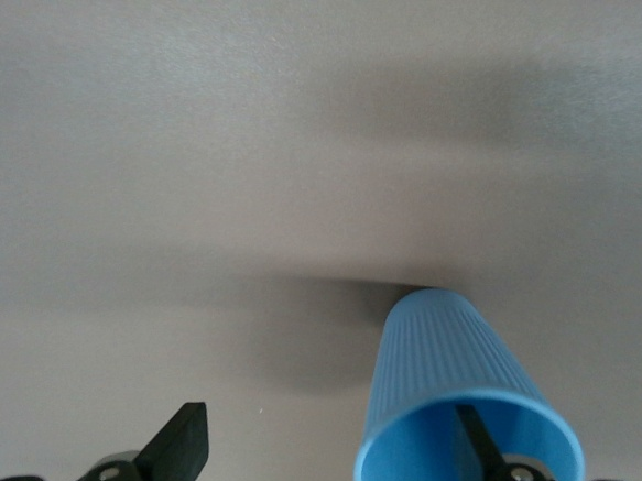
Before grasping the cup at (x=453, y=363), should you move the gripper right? Yep.
